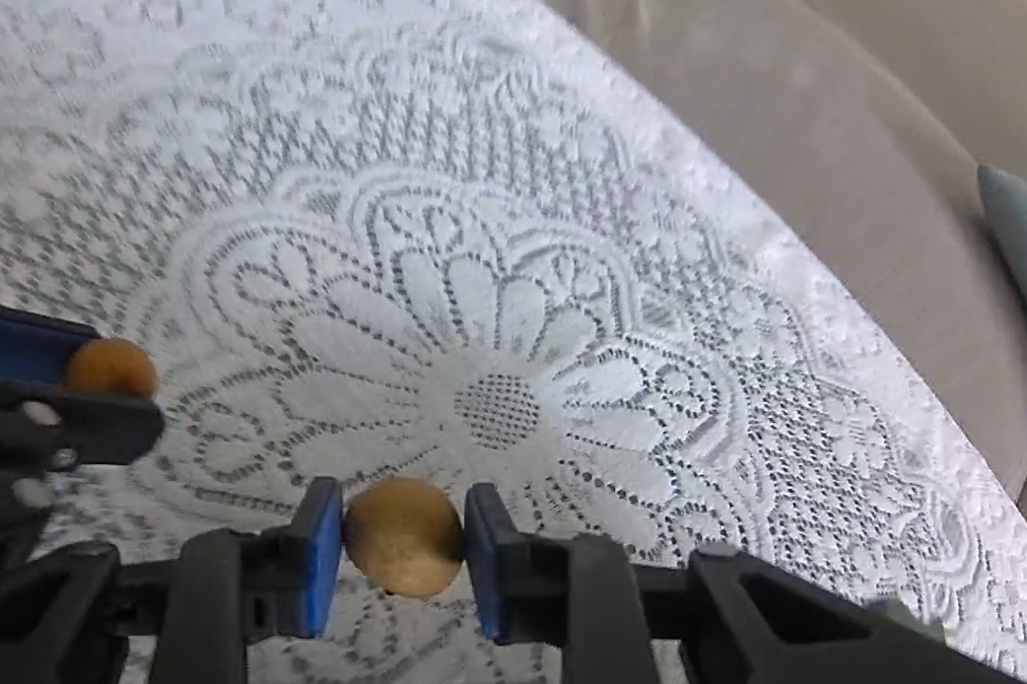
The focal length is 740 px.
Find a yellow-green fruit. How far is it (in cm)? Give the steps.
Location: (403, 530)
Opposite edges: (393, 592), (415, 480)
Size in pixels = √((415 - 393)² + (592 - 480)²) = 114 px
True size ≈ 2.2 cm
Depth = focal length × true size / size in pixels = 740 × 2.2 / 114 = 14.3 cm
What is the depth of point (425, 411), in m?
0.251
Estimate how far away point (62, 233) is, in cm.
24.8
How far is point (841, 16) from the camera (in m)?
0.898
